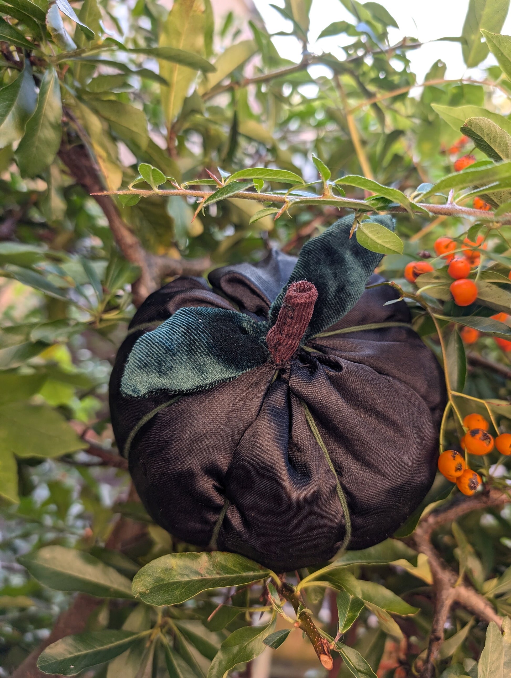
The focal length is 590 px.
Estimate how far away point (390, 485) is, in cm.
17.2
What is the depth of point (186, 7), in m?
0.23
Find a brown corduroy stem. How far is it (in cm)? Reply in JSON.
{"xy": [292, 321], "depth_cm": 16.0}
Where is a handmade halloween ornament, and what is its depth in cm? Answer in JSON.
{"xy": [281, 406], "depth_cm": 17.9}
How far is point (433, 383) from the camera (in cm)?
18.9
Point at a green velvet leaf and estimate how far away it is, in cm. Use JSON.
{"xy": [194, 352], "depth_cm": 16.9}
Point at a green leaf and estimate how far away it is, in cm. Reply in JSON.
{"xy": [193, 576], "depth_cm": 17.5}
